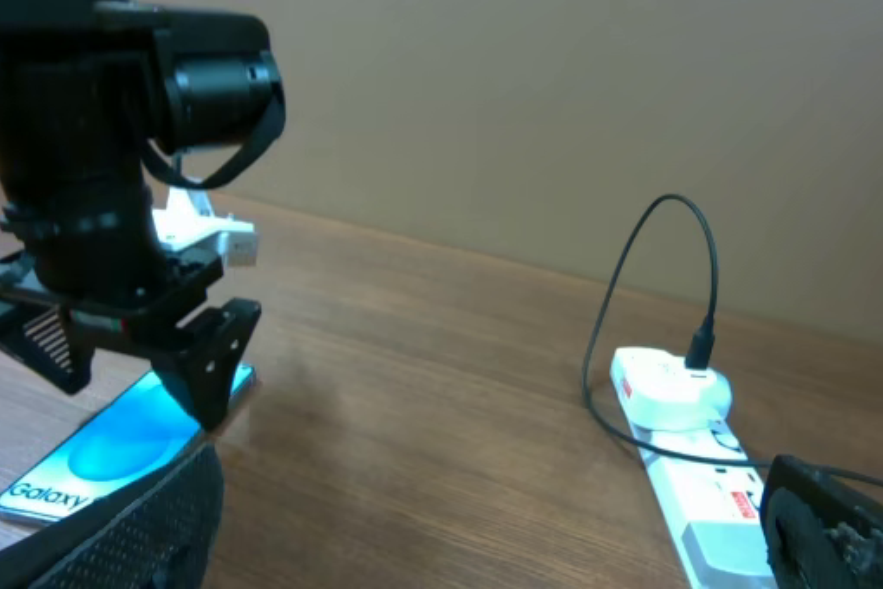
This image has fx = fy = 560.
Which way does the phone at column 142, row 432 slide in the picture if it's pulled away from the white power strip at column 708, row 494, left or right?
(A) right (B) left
B
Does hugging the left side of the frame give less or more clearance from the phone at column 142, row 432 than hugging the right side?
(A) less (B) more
A
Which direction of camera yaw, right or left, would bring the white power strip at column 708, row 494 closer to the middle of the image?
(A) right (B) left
A
